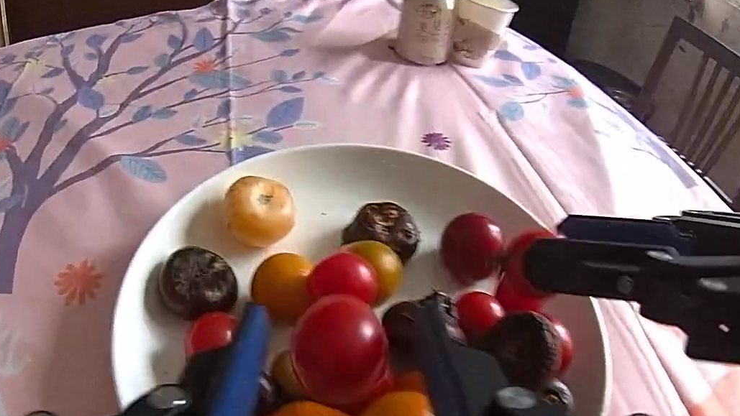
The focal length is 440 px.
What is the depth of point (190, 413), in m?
0.076
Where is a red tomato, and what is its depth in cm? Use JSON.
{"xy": [339, 351], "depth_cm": 15.2}
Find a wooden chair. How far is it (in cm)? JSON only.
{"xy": [713, 107], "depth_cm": 66.5}
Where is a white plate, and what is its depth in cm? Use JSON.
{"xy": [142, 344], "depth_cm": 19.0}
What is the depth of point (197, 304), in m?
0.206
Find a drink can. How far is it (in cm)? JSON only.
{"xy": [426, 21], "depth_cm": 45.5}
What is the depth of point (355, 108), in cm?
40.5
